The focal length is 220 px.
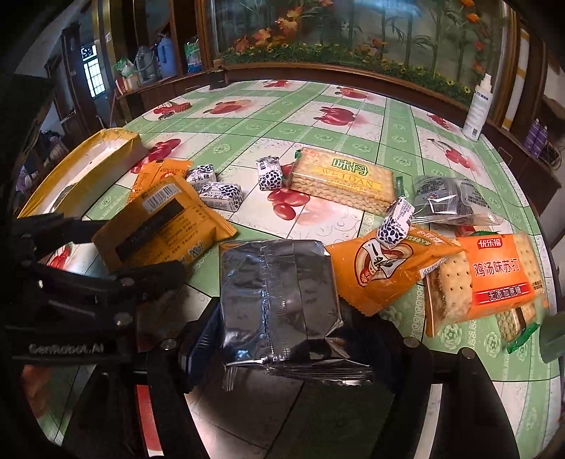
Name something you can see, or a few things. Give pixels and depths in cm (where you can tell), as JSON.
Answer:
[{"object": "spray bottle", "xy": [478, 105]}, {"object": "grey bag", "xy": [445, 201], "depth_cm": 12.6}, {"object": "orange snack bag", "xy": [384, 268], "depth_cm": 11.0}, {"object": "silver foil packet", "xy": [278, 293], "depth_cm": 9.9}, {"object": "orange cracker pack", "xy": [494, 278]}]

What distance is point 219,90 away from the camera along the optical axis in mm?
452

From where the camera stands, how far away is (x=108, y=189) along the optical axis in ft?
0.68

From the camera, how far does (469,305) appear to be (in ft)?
0.30

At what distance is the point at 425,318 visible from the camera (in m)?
0.11

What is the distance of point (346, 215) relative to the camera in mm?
166

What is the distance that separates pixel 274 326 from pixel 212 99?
502mm

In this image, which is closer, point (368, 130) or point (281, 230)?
point (281, 230)

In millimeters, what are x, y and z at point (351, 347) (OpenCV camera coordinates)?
(27, 45, 83)

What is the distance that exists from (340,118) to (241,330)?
1.077 ft

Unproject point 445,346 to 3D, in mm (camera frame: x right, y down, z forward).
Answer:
(100, 66, 100)

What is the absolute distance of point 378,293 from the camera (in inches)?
4.19

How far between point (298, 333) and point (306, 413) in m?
0.05

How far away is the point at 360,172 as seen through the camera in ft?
0.56

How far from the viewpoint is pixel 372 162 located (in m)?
0.21

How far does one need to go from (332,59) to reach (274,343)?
1.30 m

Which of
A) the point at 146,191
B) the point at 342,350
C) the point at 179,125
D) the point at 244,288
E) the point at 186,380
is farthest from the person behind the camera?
the point at 179,125

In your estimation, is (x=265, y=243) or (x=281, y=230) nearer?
(x=265, y=243)
